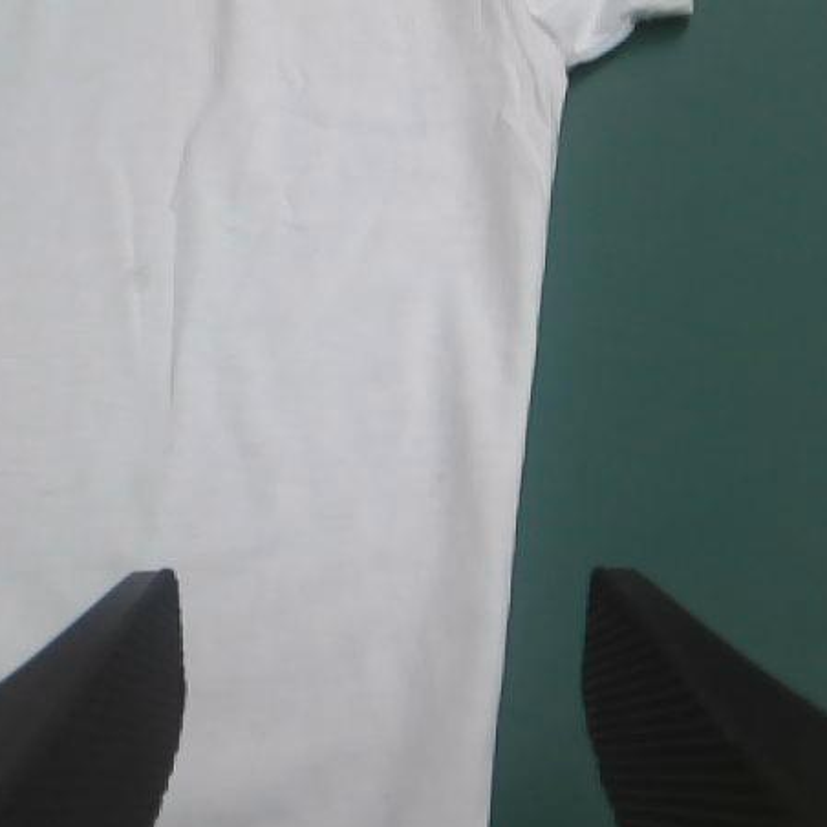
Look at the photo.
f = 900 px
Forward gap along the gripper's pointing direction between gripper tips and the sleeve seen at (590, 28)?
32 centimeters
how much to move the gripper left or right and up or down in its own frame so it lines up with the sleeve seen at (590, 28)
9 centimeters right; 8 centimeters up
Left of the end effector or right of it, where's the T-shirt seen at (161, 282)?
left
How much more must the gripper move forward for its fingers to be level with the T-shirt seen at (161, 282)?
24 centimeters
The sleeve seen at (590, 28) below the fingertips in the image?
no
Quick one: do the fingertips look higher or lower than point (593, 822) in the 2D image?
higher
